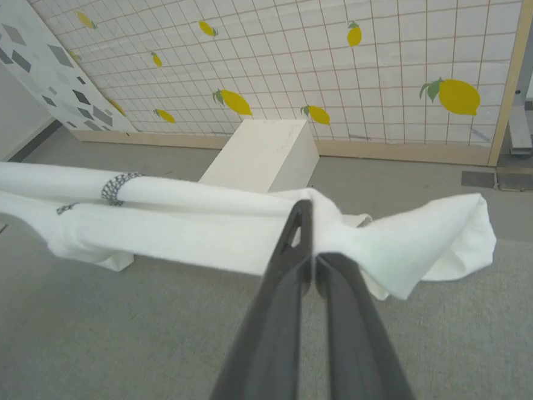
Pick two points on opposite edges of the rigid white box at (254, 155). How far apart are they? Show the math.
Actual size ≈ 29.8 cm
Edges: (217, 155), (318, 155)
Apparent size = 318 − 217 = 101 px
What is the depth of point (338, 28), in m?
0.614
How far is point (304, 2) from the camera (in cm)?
59.8
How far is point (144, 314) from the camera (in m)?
0.285
